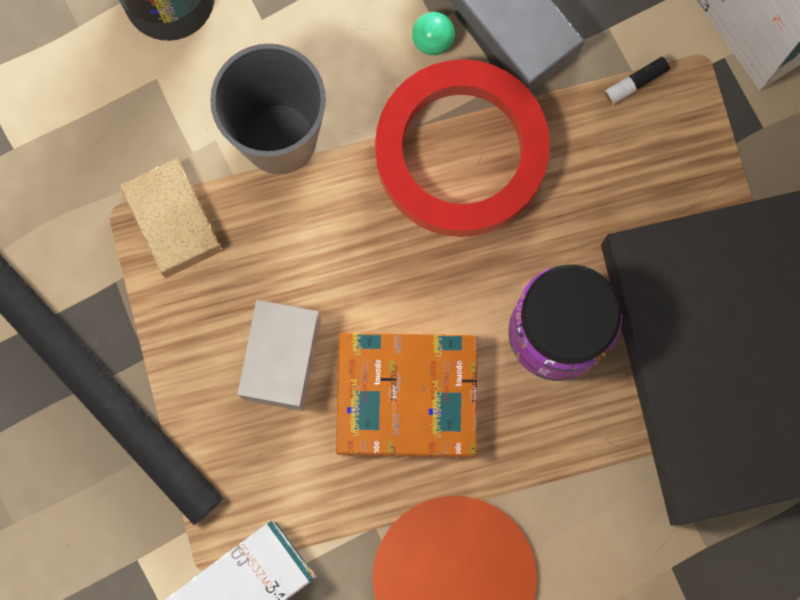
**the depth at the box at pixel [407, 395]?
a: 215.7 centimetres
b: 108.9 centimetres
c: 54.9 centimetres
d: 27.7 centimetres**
b

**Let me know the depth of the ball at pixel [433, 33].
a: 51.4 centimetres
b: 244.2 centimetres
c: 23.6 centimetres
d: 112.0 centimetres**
d

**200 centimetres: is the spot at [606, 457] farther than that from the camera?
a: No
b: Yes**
a

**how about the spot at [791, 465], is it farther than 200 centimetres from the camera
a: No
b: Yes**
a

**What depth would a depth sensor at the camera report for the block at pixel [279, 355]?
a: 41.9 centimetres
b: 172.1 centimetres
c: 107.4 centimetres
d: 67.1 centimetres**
c

